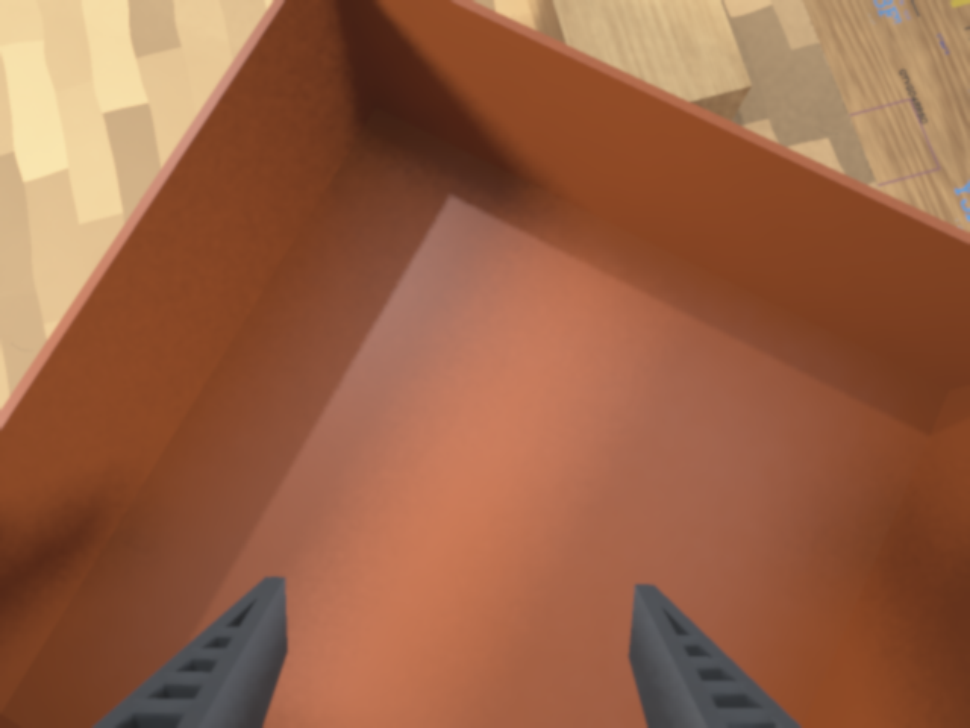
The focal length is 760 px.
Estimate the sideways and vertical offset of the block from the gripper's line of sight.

64 millimeters to the right / 126 millimeters up

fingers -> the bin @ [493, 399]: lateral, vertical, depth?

10 millimeters to the right / 8 millimeters up / 121 millimeters forward

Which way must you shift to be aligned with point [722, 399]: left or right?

right

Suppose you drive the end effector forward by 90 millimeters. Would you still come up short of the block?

yes

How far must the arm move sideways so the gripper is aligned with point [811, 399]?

120 millimeters to the right

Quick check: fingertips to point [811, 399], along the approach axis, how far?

116 millimeters

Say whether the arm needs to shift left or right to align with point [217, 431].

left

